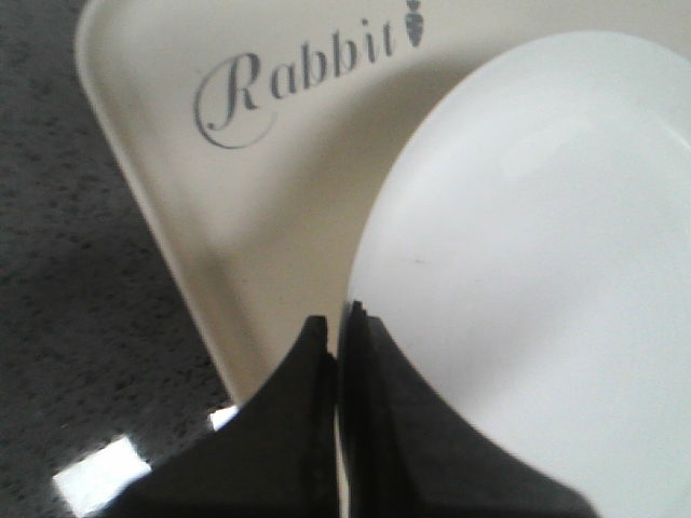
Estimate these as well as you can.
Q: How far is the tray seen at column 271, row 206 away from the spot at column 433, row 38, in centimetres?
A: about 9.4 centimetres
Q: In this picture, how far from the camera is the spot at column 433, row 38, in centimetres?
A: about 21.1 centimetres
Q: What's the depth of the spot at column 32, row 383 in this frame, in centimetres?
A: about 16.9 centimetres
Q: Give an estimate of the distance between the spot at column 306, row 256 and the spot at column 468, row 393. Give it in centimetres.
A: about 7.3 centimetres
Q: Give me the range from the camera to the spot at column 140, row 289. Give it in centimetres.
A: about 18.0 centimetres
